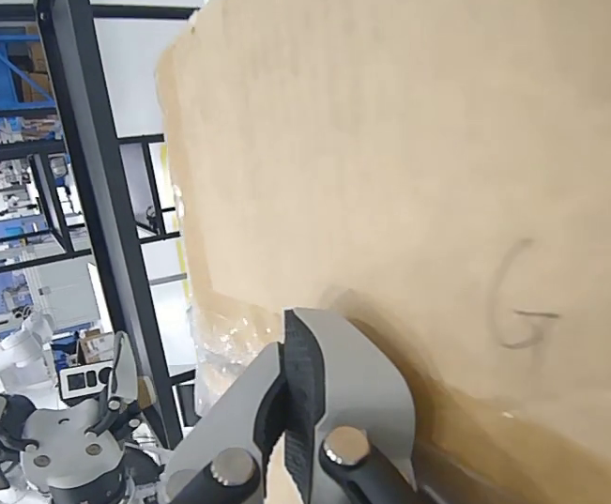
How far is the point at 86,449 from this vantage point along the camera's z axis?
1.101 feet

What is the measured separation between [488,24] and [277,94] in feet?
0.224

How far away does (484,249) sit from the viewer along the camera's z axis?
0.081 metres

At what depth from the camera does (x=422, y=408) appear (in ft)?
0.325

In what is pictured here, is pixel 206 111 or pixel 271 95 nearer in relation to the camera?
pixel 271 95

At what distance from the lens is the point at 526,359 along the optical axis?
77mm

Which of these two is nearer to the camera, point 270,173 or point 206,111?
point 270,173

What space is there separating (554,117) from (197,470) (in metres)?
0.084

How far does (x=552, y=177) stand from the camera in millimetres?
69

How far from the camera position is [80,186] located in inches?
30.81

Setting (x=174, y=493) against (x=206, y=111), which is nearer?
(x=174, y=493)

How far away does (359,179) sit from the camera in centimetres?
10.7

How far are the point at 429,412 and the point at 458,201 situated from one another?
4.7 centimetres

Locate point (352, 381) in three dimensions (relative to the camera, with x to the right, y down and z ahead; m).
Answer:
(0.009, 0.027, 0.092)

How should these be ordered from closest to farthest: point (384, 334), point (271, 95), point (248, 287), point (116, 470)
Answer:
point (384, 334)
point (271, 95)
point (248, 287)
point (116, 470)

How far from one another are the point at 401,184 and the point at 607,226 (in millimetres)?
42

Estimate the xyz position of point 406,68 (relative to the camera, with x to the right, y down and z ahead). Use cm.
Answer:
(1.9, -3.5, 9.0)

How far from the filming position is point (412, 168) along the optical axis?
93mm

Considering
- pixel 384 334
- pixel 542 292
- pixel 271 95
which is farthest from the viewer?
pixel 271 95

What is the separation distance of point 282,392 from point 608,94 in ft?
0.276

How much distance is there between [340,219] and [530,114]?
53mm

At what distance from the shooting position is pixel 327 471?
7.7 cm

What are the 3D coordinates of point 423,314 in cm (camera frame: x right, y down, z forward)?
(2.5, 1.4, 9.6)
